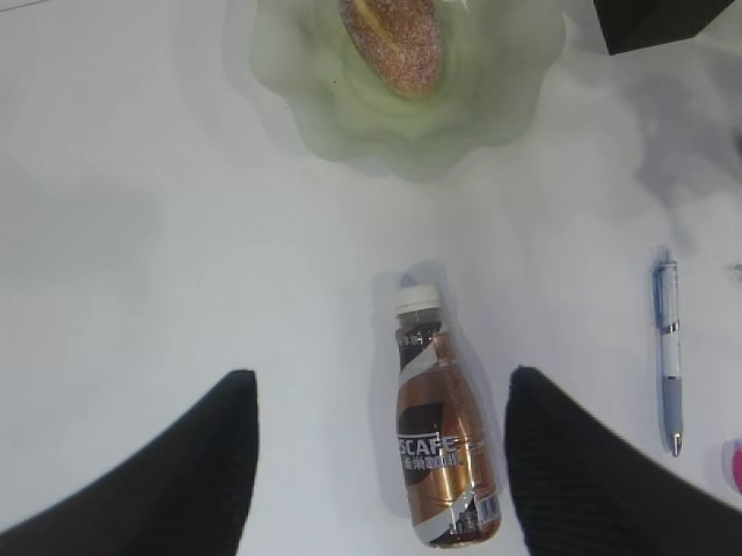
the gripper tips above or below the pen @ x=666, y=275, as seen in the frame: below
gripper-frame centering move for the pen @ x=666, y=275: right 21.1 cm, down 8.9 cm
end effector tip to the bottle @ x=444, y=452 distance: 25.7 cm
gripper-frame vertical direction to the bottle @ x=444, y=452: down
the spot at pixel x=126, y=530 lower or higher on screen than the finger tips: lower
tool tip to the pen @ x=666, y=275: 36.8 cm
